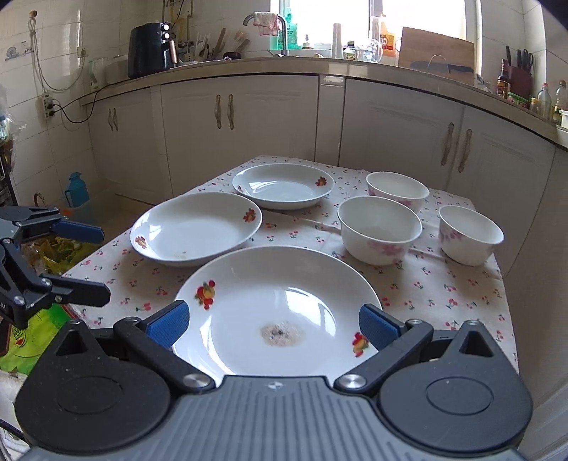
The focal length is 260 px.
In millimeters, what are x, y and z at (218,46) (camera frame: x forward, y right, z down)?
(1170, -326, -1120)

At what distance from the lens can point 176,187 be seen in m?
1.247

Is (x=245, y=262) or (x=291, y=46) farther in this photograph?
(x=291, y=46)

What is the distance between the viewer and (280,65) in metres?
0.696

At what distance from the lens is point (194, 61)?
3.647 feet

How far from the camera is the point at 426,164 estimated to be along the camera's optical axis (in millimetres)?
701

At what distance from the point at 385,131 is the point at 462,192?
31.7cm

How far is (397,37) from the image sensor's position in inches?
33.01

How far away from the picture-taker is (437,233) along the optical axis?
367 millimetres

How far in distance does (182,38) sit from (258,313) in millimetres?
1784

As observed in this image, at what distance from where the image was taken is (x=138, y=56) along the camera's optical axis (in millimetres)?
919

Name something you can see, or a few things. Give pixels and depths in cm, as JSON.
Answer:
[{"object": "blue flask", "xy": [76, 192], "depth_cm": 126.2}, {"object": "clean plate", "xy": [195, 227], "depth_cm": 37.4}, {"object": "stained plate", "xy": [277, 305], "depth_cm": 24.9}]

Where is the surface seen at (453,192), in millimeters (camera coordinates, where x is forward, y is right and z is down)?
(692, 565, -162)

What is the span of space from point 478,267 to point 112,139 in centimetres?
175.3

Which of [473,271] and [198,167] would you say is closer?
[473,271]

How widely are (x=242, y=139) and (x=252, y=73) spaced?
0.258 meters

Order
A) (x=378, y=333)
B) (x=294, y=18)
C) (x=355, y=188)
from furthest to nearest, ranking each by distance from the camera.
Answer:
(x=294, y=18), (x=355, y=188), (x=378, y=333)

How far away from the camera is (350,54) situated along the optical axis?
3.035 ft
